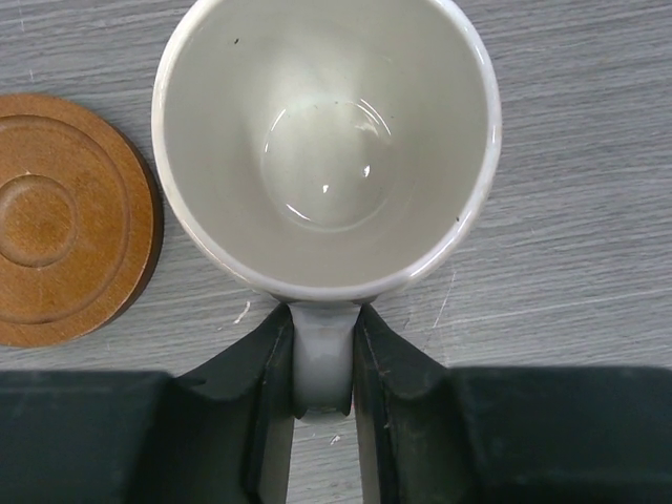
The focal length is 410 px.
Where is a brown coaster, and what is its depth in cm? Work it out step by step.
Location: (82, 217)
Endpoints: (81, 107), (81, 335)
Size in the image = 335 - 107 = 228 px
True size ≈ 9.7 cm
Depth = focal length × true size / size in the image = 410 × 9.7 / 228 = 17.4 cm
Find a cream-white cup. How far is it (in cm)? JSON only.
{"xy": [328, 130], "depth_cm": 16.0}
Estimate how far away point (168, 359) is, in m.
0.19
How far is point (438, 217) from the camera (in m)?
0.11
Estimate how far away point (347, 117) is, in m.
0.16
